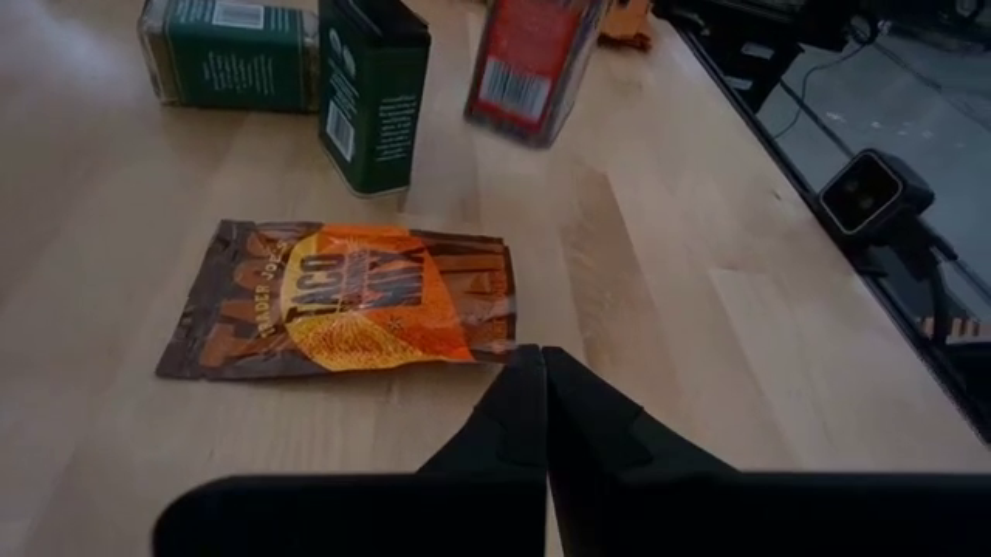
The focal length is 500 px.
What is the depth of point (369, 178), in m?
0.24
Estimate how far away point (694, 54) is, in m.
0.53
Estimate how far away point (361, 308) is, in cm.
19.0
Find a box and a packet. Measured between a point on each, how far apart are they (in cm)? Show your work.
Box: pixel (373, 33), depth ≈ 20.0 cm
Packet: pixel (321, 299), depth ≈ 19.4 cm
Offset across the image ≈ 10.8 cm
Depth offset = 20.0 − 19.4 = 0.6 cm
Straight-line distance = √(offset across the image² + depth offset²) = √(10.8² + 0.6²) = 10.8 cm
